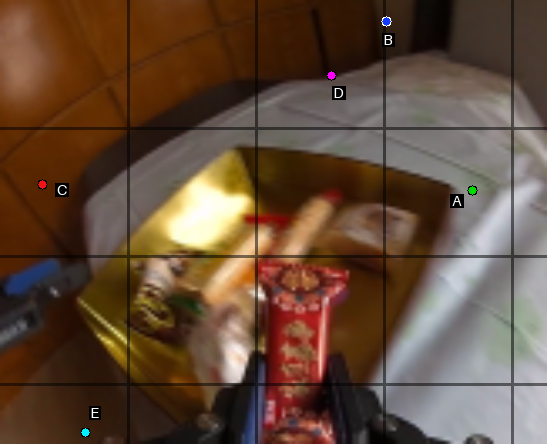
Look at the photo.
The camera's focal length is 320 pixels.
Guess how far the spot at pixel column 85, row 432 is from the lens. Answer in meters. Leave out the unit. 0.707
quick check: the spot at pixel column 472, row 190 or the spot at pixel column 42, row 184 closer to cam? spot at pixel column 472, row 190
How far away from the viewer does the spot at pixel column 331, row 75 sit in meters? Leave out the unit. 1.185
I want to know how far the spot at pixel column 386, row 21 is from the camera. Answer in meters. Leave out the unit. 1.144
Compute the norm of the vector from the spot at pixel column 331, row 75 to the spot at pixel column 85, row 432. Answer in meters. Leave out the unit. 1.580
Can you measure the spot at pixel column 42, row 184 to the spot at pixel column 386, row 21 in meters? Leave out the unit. 1.439
